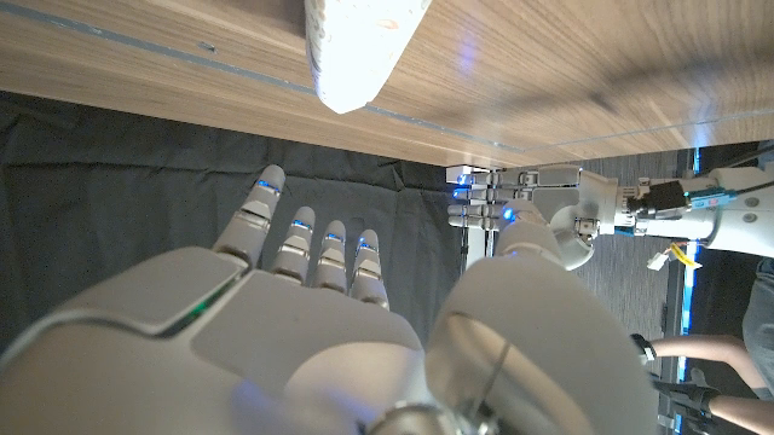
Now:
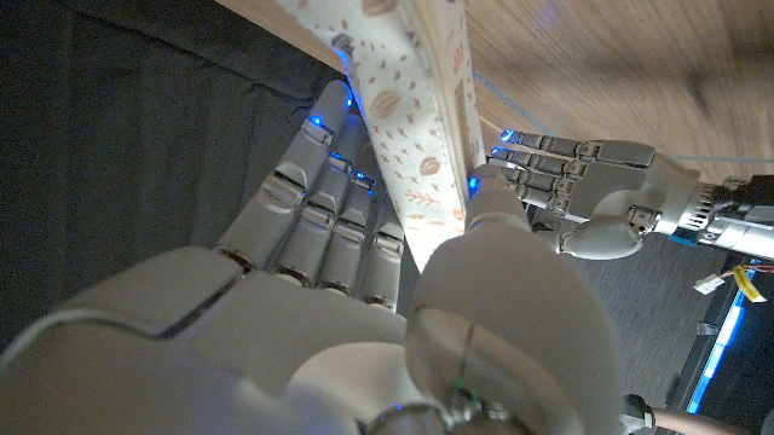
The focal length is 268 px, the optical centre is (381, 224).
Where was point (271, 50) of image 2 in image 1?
[215, 138]
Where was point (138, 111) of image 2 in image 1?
[91, 238]
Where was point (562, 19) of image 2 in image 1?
[471, 77]
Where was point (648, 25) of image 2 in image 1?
[540, 71]
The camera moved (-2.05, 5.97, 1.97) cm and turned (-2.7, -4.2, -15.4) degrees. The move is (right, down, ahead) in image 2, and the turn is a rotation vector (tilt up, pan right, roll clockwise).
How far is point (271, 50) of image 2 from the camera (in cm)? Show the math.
In image 1: (215, 138)
Lens distortion: small, but non-square pixels can throw off triangulation
Estimated depth ~ 55.8 cm
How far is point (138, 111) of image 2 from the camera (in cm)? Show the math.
In image 1: (91, 238)
Lens distortion: small, but non-square pixels can throw off triangulation
Estimated depth ~ 50.3 cm
